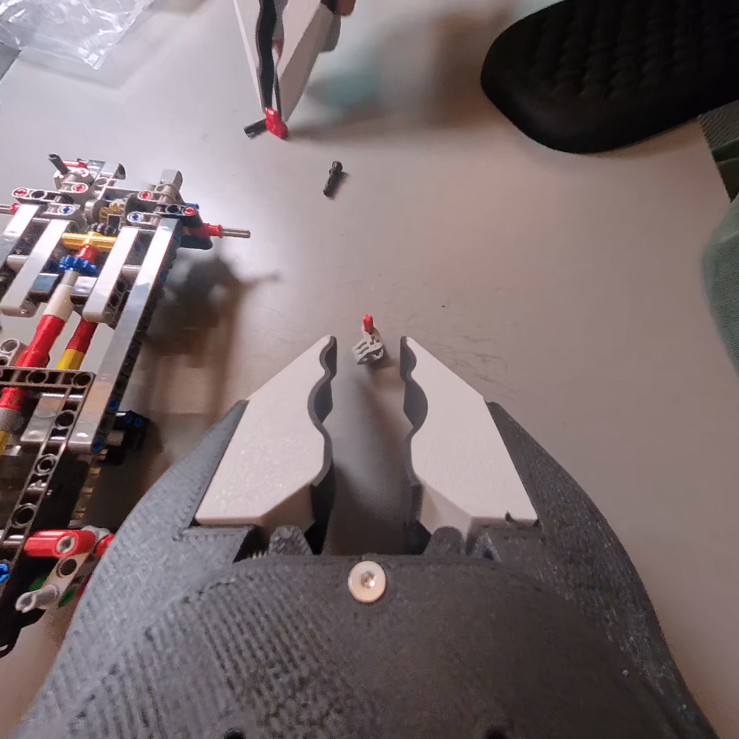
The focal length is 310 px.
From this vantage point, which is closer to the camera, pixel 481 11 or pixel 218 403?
pixel 218 403

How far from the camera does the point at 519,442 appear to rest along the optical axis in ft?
0.266

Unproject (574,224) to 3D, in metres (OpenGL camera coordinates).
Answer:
(0.119, 0.084, -0.180)

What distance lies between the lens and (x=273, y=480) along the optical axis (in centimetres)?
7.1

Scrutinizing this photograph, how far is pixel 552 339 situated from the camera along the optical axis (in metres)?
0.159

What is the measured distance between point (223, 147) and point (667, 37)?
0.303 m

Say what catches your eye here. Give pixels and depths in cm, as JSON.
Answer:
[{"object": "black sleeve", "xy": [600, 72], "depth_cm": 19.3}, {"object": "red pin", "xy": [368, 323], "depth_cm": 15.6}, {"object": "partly built chassis", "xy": [80, 280], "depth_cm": 14.0}, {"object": "loose black pin", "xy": [334, 183], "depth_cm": 20.4}]

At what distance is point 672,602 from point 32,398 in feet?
0.866

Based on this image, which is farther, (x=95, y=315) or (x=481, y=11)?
(x=481, y=11)

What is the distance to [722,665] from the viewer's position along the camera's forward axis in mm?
111

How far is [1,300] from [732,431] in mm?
330

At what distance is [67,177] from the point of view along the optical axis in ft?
0.538

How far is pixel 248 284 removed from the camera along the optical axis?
0.615 ft

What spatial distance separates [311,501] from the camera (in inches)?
2.75

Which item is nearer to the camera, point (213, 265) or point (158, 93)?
point (213, 265)

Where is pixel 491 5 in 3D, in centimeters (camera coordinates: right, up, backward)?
(10.2, 30.5, -26.0)

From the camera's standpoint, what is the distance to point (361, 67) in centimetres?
24.8

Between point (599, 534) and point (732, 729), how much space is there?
12.8cm
